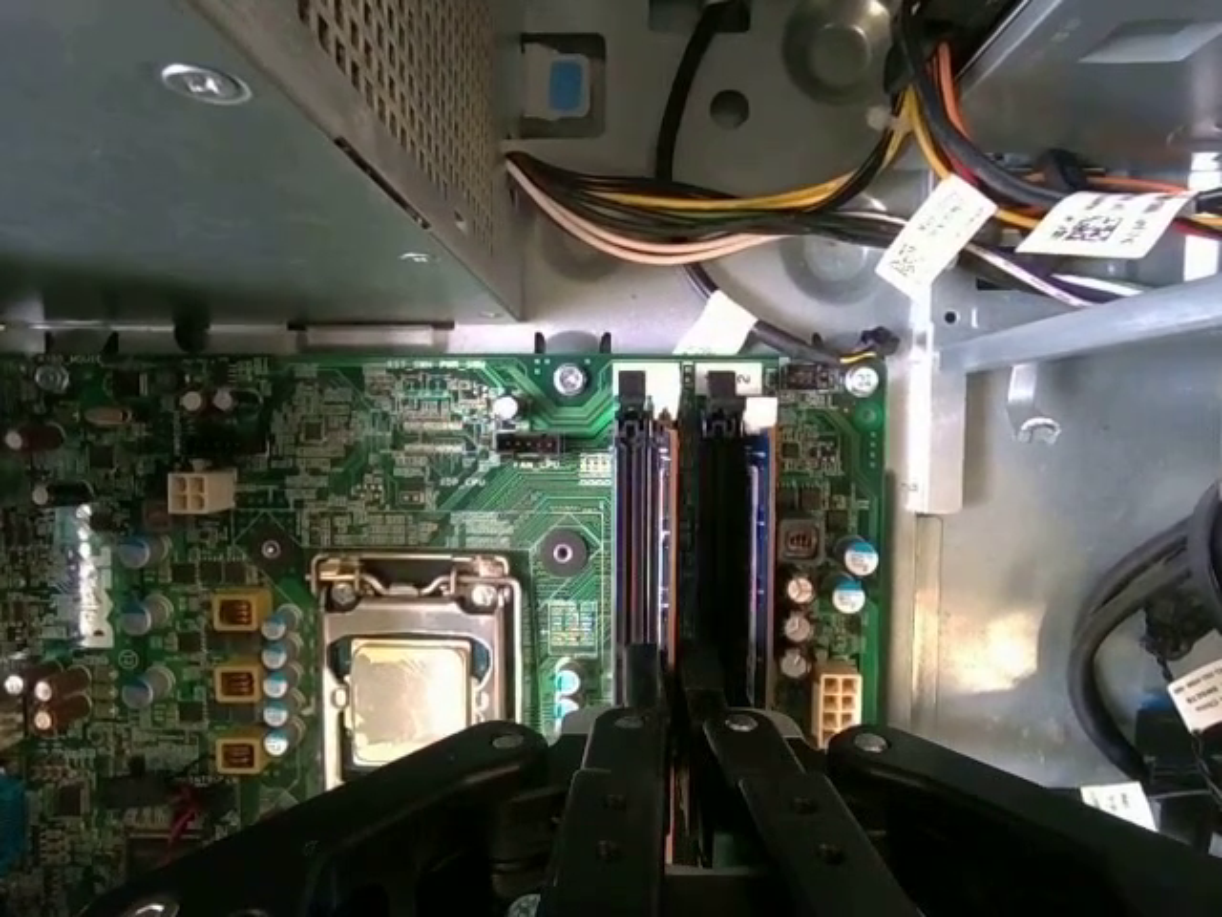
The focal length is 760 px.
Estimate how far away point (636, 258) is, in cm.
18.2
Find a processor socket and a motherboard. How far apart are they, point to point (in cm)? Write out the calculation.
Processor socket: at (409, 686), depth ~ 18.9 cm
Motherboard: at (287, 568), depth ~ 19.3 cm
Offset in the image plane ~ 4.4 cm
Depth offset = 19.3 - 18.9 = 0.4 cm
Straight-line distance = sqrt(offset in the image plane**2 + depth offset**2) = sqrt(4.4**2 + 0.4**2) = 4.4 cm
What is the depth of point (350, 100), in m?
0.075
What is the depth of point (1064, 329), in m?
0.134
